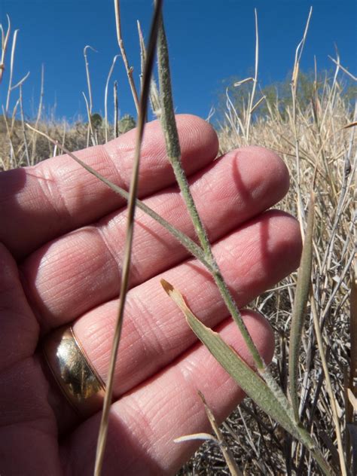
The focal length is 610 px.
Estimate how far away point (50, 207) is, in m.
0.15
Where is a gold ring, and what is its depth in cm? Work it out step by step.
Location: (74, 371)
Edges: (53, 331), (94, 412)
Span in the image = √((94 - 53)² + (412 - 331)²) = 91 px
Actual span ≈ 2.1 cm
Distance = focal length × actual span / span in the image = 610 × 2.1 / 91 = 14.1 cm
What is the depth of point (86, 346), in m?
0.14
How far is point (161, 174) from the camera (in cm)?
14.7
